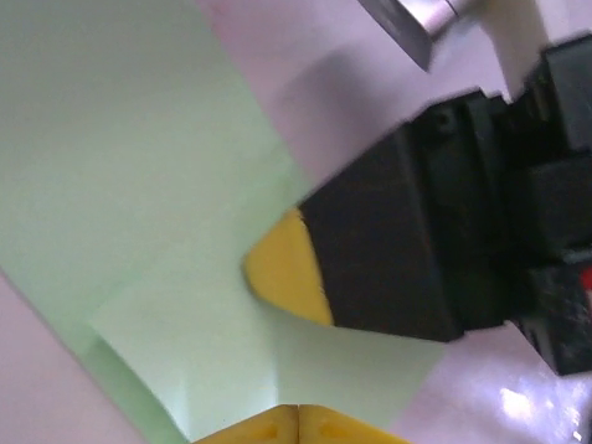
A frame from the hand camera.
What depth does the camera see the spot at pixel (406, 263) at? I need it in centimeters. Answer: 12.7 centimeters
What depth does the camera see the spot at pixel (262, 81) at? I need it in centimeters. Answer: 18.2 centimeters
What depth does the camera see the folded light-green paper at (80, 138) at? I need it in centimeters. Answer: 14.6 centimeters
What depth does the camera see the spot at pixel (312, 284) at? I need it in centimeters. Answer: 13.8 centimeters
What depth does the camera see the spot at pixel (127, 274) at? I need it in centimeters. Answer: 14.7 centimeters
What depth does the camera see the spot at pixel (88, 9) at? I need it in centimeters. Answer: 15.2 centimeters
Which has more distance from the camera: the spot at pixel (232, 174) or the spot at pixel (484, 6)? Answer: the spot at pixel (232, 174)
